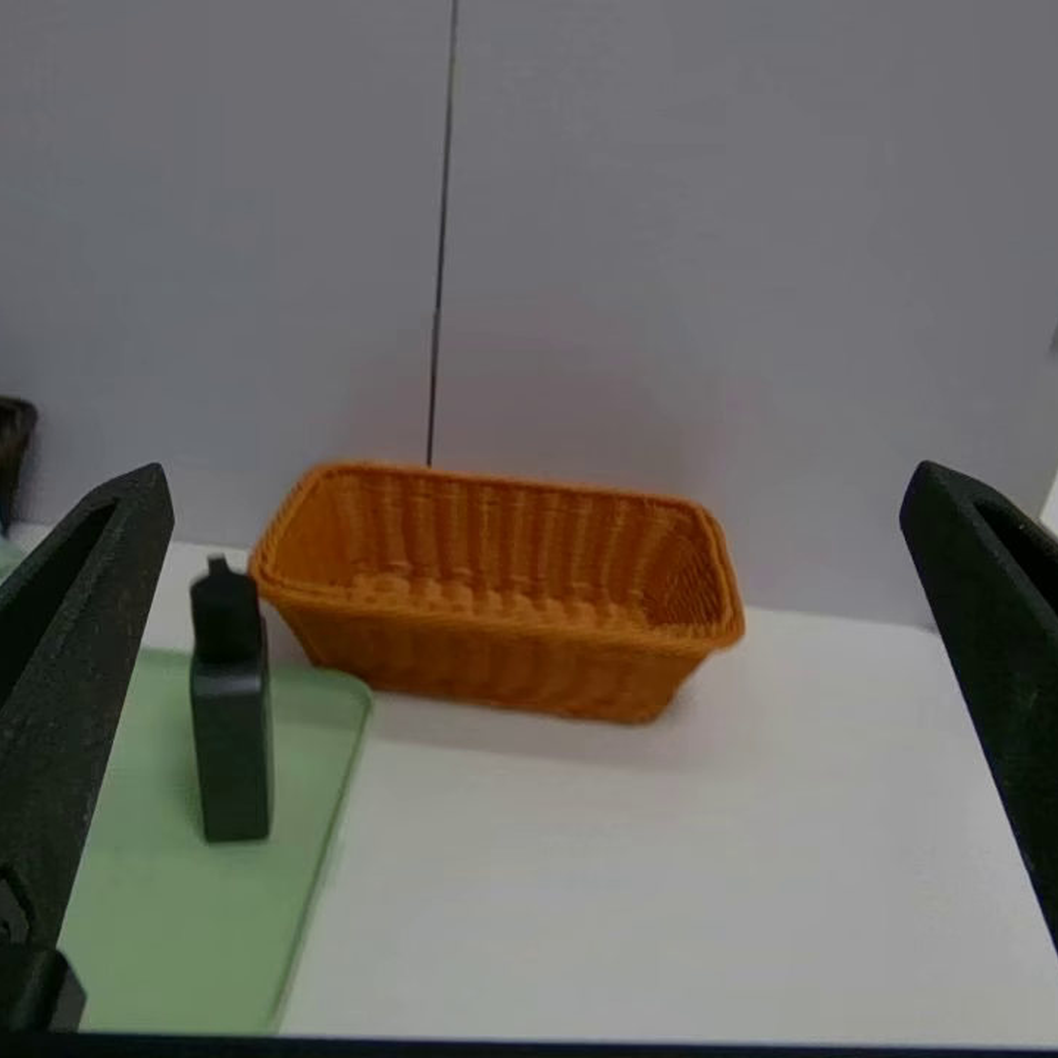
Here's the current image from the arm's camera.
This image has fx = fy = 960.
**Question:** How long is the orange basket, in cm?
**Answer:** About 28.0cm

